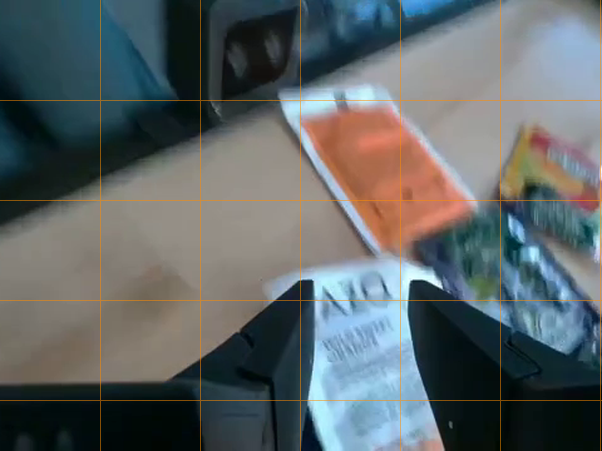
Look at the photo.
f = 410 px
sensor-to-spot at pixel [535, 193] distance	8 inches
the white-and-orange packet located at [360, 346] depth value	5 inches
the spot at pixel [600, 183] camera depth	9 inches
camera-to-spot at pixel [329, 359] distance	5 inches
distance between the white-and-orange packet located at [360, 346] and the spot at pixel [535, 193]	5 inches
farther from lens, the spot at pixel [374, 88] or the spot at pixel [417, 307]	The spot at pixel [374, 88]
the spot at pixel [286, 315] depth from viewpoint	3 inches
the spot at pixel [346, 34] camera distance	9 inches
